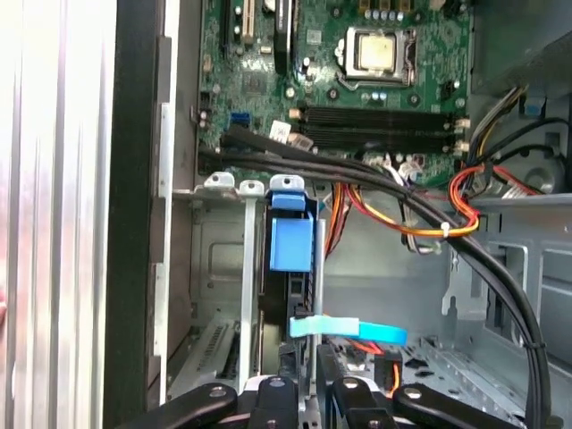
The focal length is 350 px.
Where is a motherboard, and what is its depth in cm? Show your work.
Pixel: (346, 75)
Edge pixels: (200, 81), (466, 94)
Size in the image = √((466 - 200)² + (94 - 81)²) = 266 px
Physical size ≈ 24.4 cm
Distance from the camera = focal length × physical size / size in the image = 350 × 24.4 / 266 = 32.1 cm
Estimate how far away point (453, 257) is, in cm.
28.3
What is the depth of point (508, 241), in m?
0.26
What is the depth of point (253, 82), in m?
0.32
